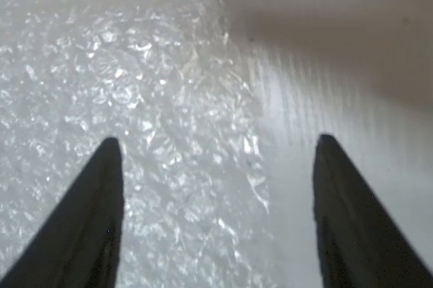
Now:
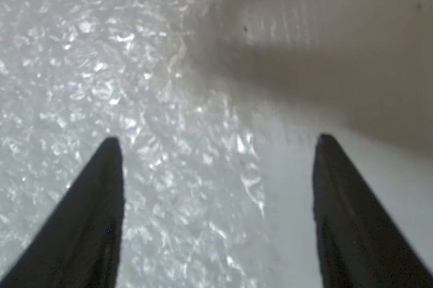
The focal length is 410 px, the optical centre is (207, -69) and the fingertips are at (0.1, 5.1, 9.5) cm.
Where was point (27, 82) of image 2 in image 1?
[53, 88]
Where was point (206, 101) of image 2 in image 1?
[216, 105]
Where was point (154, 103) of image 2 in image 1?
[169, 107]
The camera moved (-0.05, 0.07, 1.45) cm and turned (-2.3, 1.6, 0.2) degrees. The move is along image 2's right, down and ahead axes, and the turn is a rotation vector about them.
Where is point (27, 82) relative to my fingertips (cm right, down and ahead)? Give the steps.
Match in image 1: (53, 88)
Lens distortion: small
Without the rotation = (53, 88) rotated by (2.3, -1.6, -0.2) degrees = (43, 72)
Parallax in x = 43 - 27 = 16 px
Pixels from centre = 43 - 207 = -164 px
Depth = (focal length * move right - pixels from centre * move ahead) / parallax = (410 * (-0.05) - (-164) * 1.45) / 16 = (-20.5 - (-237.8)) / 16 = 217.3 / 16 = 13.6 cm
Right of the camera ≈ -6.0 cm
Down from the camera ≈ 4.7 cm
Offset = (right, down, depth) - fingertips = (-6.0, 4.7, 13.6) - (0.1, 5.1, 9.5) = (-6.1, -0.4, 4.1) cm
Between the fingers? no
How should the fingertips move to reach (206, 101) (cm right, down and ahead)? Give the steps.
Match in image 1: (216, 105)
Lens distortion: small
Without the rotation = (216, 105) rotated by (2.3, -1.6, -0.2) degrees = (205, 86)
Parallax in y = 86 - 101 = -15 px
Pixels from centre = 86 - (-69) = 155 px
Depth = (focal length * move down - pixels from centre * move ahead) / parallax = (410 * 0.07 - 155 * 1.45) / (-15) = (28.7 - 224.75) / (-15) = -196.05 / (-15) = 13.1 cm
Right of the camera ≈ 0.0 cm
Down from the camera ≈ 5.1 cm
Offset = (right, down, depth) - fingertips = (0.0, 5.1, 13.1) - (0.1, 5.1, 9.5) = (-0.1, 0.0, 3.6) cm
Between the fingers? no
